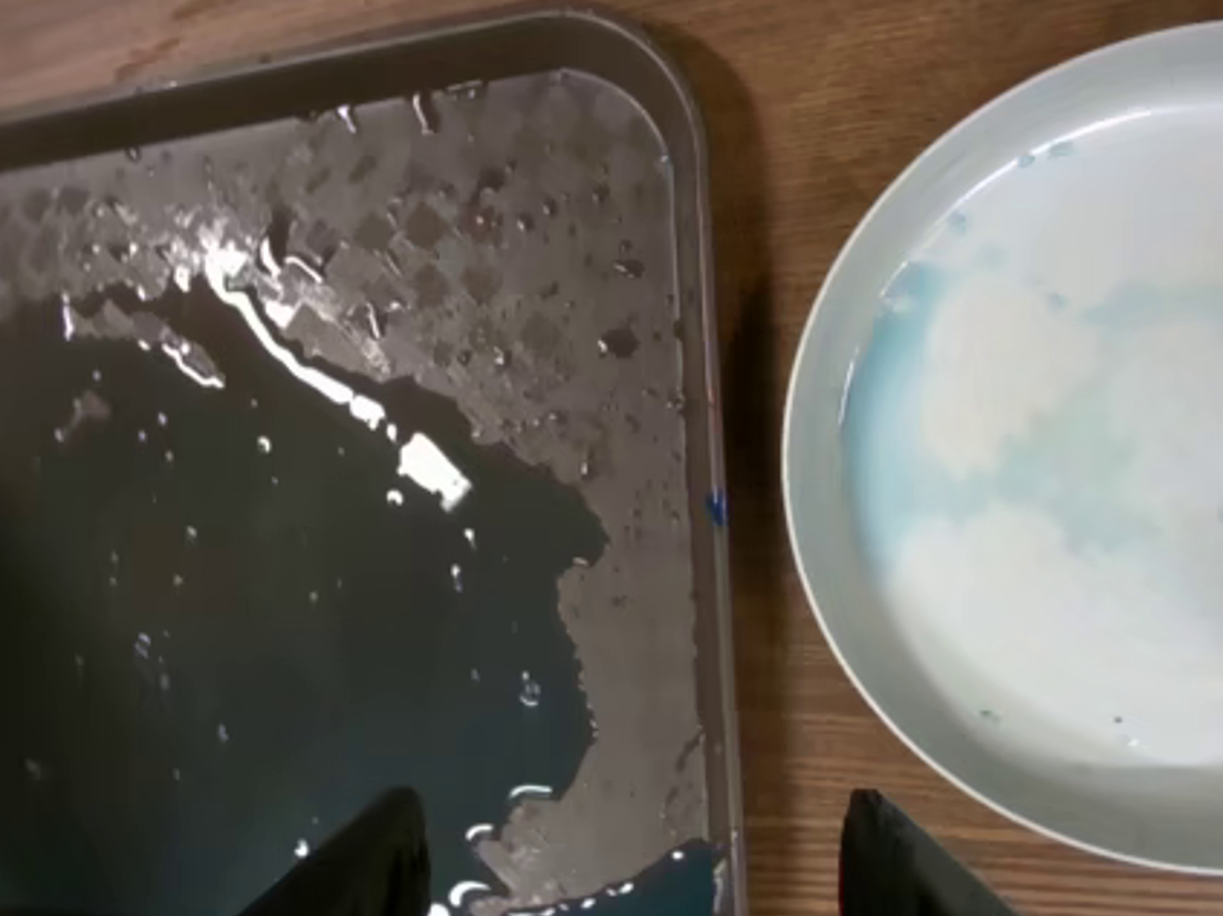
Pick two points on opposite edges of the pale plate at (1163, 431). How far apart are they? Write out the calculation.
Physical span: about 19.0 cm
Opposite edges: (1173, 30), (1173, 868)
Apparent span = 868 - 30 = 838 px
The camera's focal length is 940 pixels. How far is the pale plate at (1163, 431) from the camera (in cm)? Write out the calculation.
Distance = focal length * physical span / apparent span = 940 * 19.0 / 838 = 21.3 cm
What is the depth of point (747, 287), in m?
0.258
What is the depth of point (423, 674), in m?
0.296
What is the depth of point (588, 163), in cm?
26.5
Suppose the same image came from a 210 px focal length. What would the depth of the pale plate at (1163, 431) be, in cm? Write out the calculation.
Distance = focal length * physical span / apparent span = 210 * 19.0 / 838 = 4.8 cm
